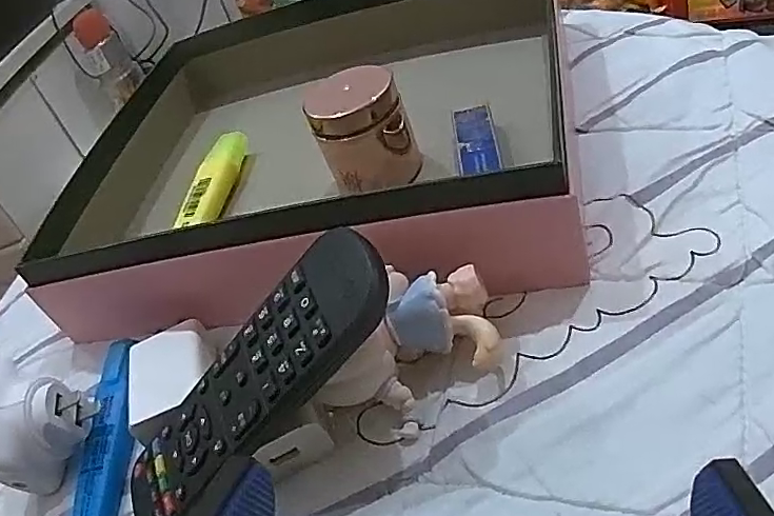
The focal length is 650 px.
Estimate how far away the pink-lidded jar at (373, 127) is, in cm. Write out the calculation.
Physical size ≈ 4.3 cm
Endpoints: (319, 147), (405, 116)
Size in the image = sqrt((405 - 319)^2 + (147 - 116)^2) = 91 px
Distance = focal length * physical size / size in the image = 650 * 4.3 / 91 = 30.7 cm
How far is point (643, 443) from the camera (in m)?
0.203
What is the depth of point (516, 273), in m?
0.254
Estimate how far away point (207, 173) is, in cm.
35.0
